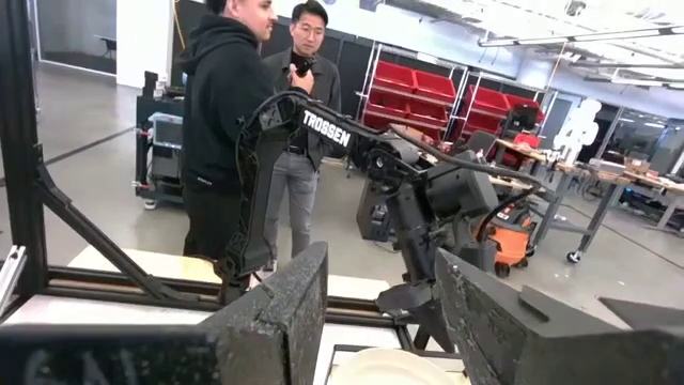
| required fingertip move to reach the beige plate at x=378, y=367 (centimeters; positive means right and up and forward) | [+3.4, -30.2, +23.5] |
